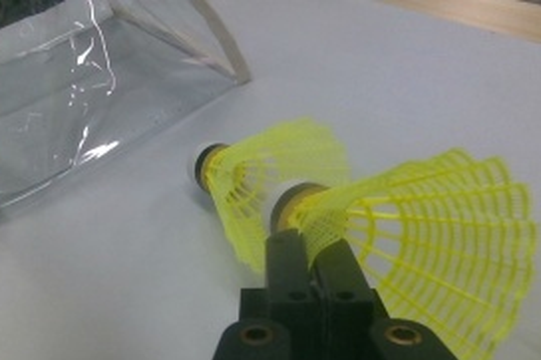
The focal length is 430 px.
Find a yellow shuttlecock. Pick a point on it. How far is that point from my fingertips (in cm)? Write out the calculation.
Where the fingertips would meet: pixel (298, 271), depth ≈ 11.2 cm
Yellow shuttlecock: pixel (295, 154), depth ≈ 18.7 cm
Forward = object depth - fingertip depth = 18.7 - 11.2 = 7.5 cm
Right of the fingertips ≈ 0.5 cm
Down from the fingertips ≈ -4.5 cm
Distance = sqrt(forward^2 + right^2 + down^2) = sqrt(7.5^2 + 0.5^2 + (-4.5)^2) = 8.8 cm
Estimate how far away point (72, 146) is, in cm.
27.7
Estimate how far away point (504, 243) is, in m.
0.123
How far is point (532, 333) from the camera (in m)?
0.158
